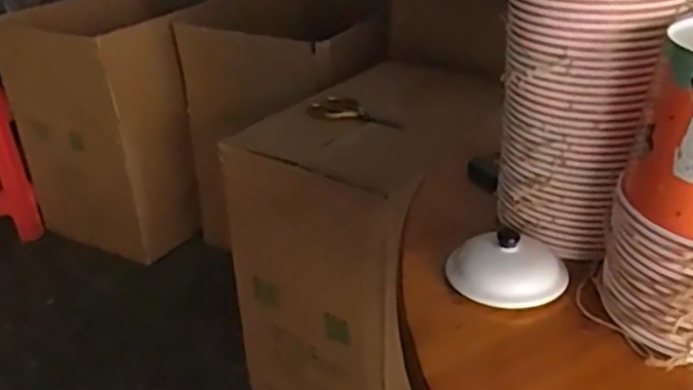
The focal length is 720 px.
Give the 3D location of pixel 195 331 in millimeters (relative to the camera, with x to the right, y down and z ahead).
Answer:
(-373, 340, 1785)

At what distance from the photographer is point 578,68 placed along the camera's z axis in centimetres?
62.4

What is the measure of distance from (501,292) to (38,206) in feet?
6.212

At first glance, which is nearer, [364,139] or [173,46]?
[364,139]

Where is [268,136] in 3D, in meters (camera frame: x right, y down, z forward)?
(-0.157, -0.117, 1.454)

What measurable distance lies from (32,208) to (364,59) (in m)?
1.139

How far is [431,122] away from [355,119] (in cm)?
15.9

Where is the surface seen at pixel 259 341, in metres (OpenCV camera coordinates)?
(-0.185, 0.312, 1.530)

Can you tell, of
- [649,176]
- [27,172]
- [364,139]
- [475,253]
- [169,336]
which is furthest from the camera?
[27,172]

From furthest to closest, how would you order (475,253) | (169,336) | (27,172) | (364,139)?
(27,172)
(169,336)
(364,139)
(475,253)

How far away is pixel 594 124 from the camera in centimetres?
64.7

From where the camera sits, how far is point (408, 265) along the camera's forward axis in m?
0.699

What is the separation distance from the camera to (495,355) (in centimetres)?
59.0

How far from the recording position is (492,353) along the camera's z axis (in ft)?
1.937

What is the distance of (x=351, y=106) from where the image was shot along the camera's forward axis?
146.5cm

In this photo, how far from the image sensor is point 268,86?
182.3 centimetres

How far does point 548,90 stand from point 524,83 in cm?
2.4

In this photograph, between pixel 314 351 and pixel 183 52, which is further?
pixel 183 52

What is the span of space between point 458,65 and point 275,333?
84.1 cm

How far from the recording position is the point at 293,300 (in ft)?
4.790

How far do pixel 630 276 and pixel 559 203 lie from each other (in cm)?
11.3

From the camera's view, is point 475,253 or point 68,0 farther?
point 68,0

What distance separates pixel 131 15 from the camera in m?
2.511
